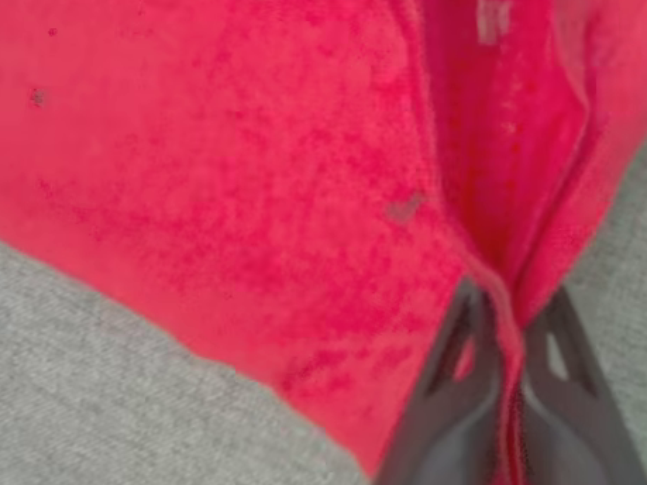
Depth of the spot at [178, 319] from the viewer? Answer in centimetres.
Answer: 14.6 cm.
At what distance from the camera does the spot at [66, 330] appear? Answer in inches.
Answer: 6.1 in.
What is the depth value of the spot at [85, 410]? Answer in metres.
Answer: 0.154 m.
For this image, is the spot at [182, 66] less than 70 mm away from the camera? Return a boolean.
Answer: False
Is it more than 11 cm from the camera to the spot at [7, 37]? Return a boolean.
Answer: True
